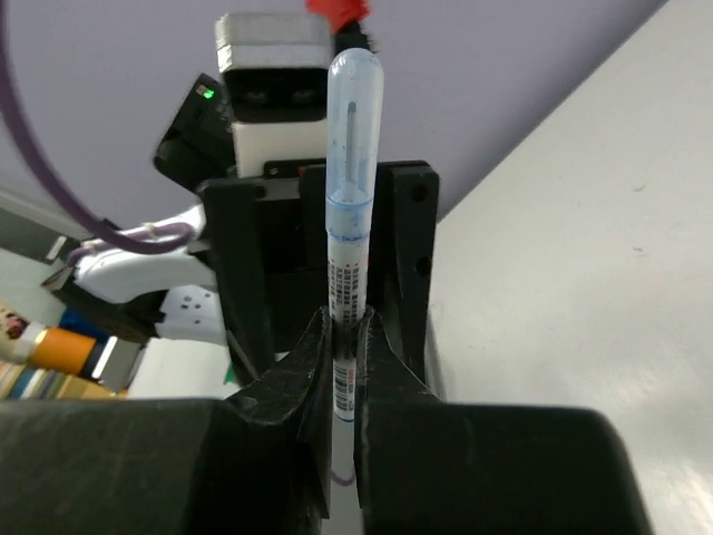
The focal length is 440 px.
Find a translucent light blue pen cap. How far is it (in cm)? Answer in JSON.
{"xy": [354, 83], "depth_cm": 8.6}
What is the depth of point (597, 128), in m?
0.531
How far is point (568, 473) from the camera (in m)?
0.031
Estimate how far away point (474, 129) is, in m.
0.675
